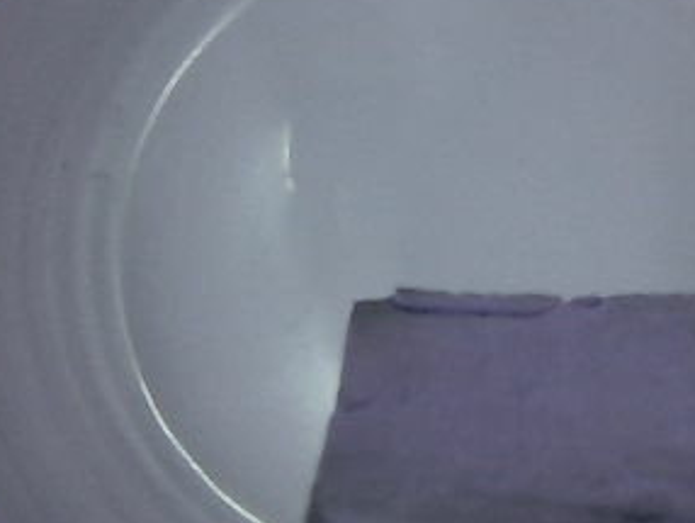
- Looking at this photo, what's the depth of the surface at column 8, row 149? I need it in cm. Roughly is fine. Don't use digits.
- Twenty centimetres
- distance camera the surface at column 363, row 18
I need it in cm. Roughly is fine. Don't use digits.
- Twenty centimetres
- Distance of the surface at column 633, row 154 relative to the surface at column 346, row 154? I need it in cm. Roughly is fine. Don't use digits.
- Five centimetres
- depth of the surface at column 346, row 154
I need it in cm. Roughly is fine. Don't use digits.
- Twenty-one centimetres
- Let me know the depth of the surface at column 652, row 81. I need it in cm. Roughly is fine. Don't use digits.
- Twenty centimetres
